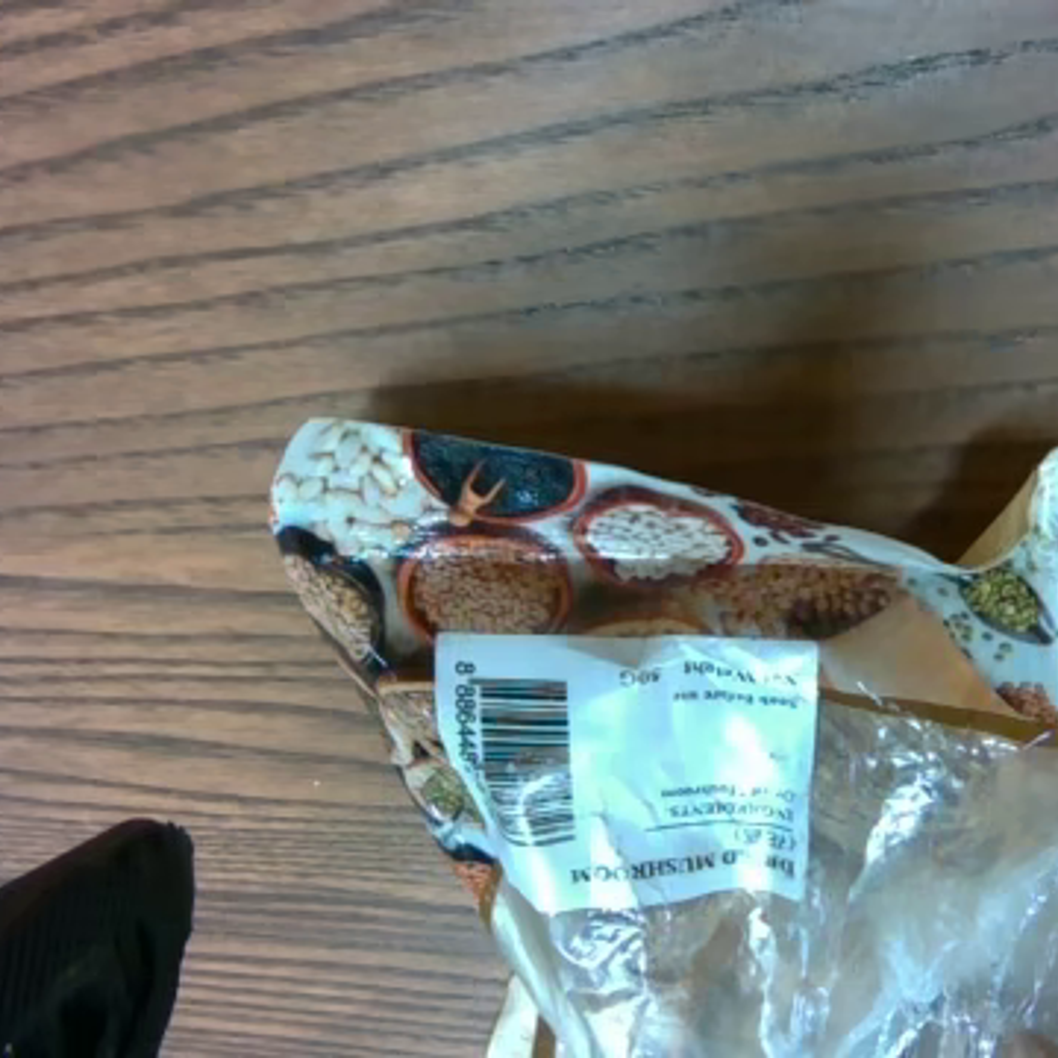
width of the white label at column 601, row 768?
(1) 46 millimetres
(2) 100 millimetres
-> 1
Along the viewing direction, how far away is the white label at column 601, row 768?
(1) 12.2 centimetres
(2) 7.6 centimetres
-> 1
